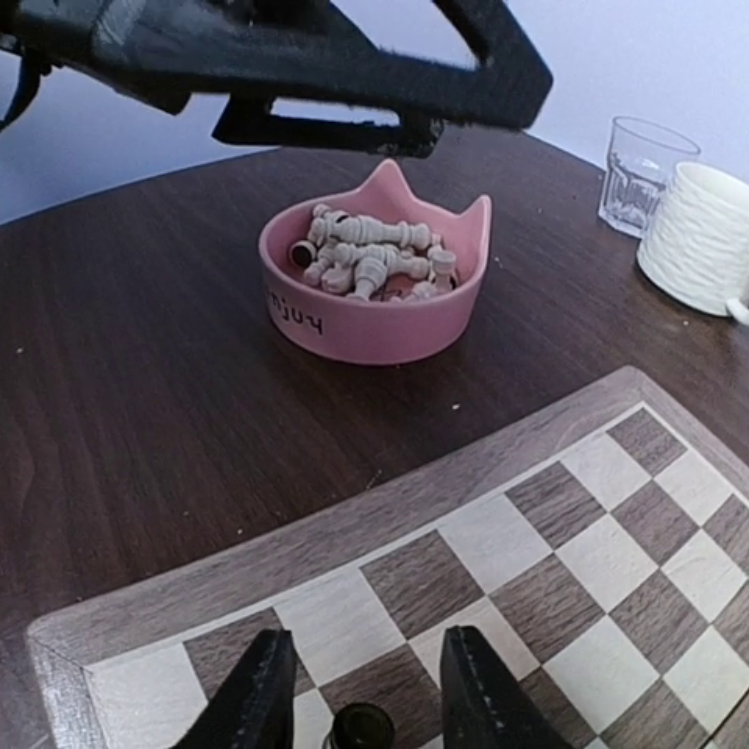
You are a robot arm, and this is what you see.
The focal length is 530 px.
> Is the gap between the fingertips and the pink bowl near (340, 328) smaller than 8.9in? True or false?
true
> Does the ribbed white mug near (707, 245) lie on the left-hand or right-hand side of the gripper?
right
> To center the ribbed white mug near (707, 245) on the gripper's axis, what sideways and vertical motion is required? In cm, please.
right by 23.6 / up by 4.4
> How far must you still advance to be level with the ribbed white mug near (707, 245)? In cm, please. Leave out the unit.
25.0
